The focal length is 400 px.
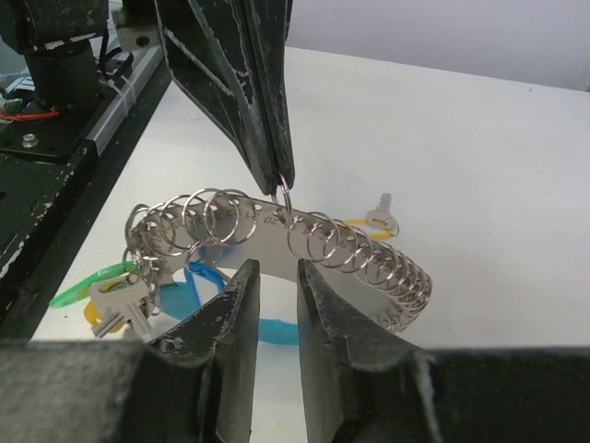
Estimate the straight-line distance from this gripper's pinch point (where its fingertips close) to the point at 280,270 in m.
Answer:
0.03

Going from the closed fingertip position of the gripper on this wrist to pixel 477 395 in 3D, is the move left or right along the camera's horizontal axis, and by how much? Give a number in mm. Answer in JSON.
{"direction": "right", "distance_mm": 21}

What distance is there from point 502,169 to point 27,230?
18.83 inches

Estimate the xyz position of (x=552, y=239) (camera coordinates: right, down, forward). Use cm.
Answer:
(24.8, 1.7, 38.6)

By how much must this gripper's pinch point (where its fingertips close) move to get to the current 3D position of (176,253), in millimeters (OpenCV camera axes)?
(-43, -4, 16)

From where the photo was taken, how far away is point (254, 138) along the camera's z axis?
14.6cm

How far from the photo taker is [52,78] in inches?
14.78

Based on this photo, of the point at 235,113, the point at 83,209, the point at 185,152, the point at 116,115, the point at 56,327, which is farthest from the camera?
the point at 116,115

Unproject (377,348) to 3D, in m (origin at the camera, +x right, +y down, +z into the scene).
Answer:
(0.015, 0.023, 0.073)

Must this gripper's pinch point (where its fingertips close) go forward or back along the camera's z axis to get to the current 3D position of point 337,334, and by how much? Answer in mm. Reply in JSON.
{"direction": "back", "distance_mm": 68}

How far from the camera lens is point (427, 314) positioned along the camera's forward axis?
0.31 meters

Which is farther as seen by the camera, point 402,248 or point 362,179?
point 362,179

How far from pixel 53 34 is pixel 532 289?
0.47 m

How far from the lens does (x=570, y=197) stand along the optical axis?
1.434 feet

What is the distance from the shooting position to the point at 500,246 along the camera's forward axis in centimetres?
37.0

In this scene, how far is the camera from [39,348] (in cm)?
3.3

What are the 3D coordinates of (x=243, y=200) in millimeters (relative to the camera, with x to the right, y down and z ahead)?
(-20, -8, 156)

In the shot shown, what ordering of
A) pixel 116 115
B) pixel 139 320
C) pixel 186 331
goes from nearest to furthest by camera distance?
1. pixel 186 331
2. pixel 139 320
3. pixel 116 115

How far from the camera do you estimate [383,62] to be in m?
0.61

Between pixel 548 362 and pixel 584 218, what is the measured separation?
472 mm

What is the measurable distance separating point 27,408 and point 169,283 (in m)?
0.15

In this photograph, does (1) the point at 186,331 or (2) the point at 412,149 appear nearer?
(1) the point at 186,331

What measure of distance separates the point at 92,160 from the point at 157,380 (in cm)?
40.2

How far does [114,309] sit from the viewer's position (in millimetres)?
186

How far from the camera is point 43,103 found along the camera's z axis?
39.3 cm

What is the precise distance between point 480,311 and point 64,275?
32.5 cm
